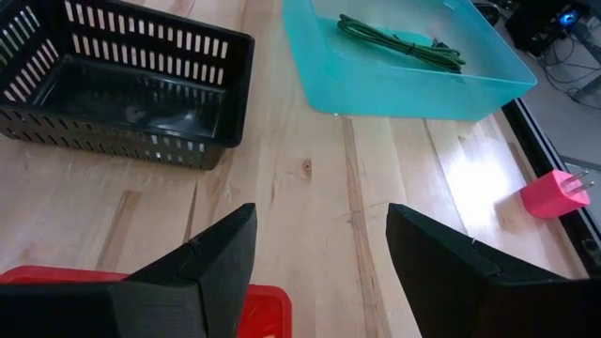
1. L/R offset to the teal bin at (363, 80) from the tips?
Estimate: 1.8 inches to the right.
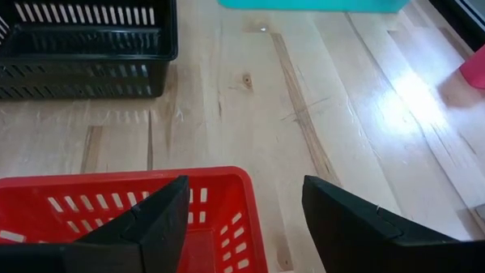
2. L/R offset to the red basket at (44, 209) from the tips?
Estimate: 3.8 inches to the left.
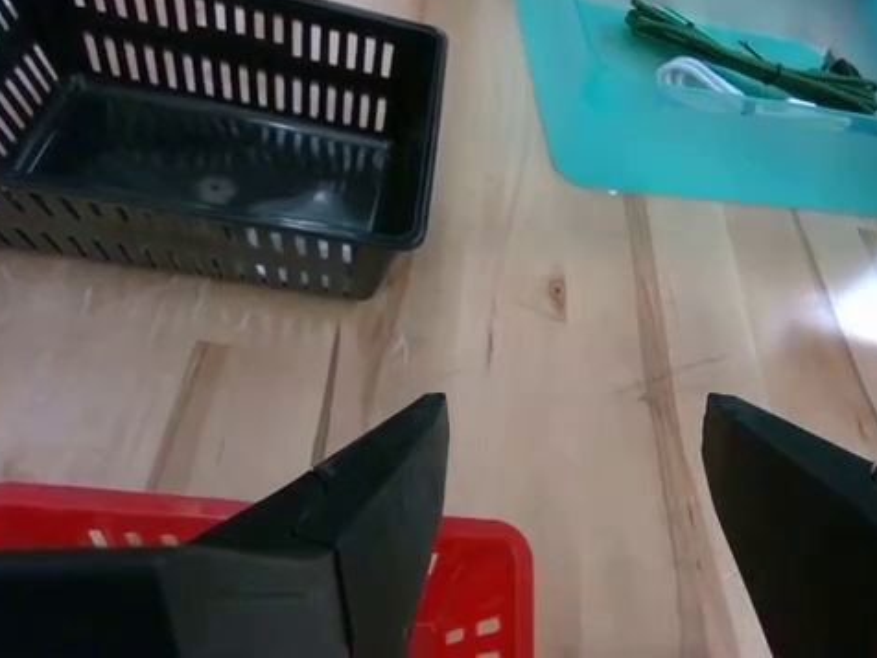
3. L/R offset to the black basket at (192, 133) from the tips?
Estimate: 5.8 inches to the left.
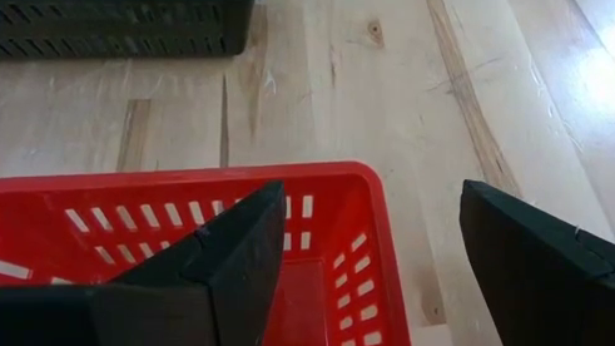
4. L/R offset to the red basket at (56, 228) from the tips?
Estimate: 3.8 inches to the left.
